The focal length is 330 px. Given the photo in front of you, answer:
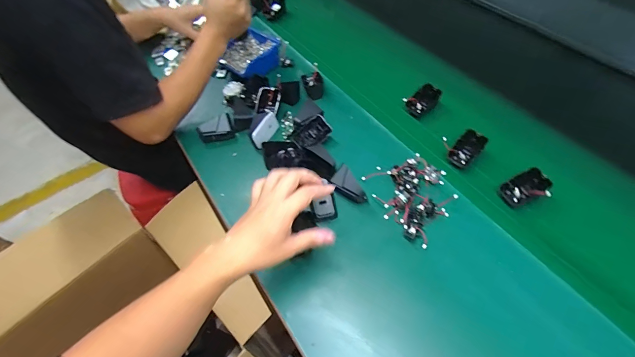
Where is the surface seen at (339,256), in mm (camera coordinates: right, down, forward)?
(36, 124, 530)

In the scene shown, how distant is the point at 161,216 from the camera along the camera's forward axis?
2.297 ft

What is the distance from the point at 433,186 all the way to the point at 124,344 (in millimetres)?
462

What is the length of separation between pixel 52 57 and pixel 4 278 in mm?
442

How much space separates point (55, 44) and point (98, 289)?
1.424ft

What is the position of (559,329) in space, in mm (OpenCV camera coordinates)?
(336, 209, 451)

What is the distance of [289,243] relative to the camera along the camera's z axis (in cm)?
42.8

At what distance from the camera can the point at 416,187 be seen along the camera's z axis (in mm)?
546

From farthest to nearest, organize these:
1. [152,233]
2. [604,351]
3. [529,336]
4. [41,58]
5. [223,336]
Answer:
[223,336] → [152,233] → [41,58] → [529,336] → [604,351]

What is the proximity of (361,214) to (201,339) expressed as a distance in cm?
54.9

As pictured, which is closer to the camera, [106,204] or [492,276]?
[492,276]

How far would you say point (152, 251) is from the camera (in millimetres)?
691

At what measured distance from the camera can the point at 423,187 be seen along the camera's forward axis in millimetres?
543

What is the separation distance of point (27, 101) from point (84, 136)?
0.384ft

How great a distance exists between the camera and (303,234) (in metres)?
0.439

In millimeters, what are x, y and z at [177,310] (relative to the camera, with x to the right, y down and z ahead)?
(-157, 150, 381)

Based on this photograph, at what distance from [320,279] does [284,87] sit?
15.75 inches

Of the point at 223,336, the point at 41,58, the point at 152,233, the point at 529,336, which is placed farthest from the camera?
the point at 223,336

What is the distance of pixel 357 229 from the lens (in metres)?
0.538

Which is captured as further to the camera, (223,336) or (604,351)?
(223,336)

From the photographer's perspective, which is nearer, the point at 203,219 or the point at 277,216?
the point at 277,216

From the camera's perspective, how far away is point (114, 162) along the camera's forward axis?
0.845 metres

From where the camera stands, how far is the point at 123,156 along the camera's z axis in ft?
2.791
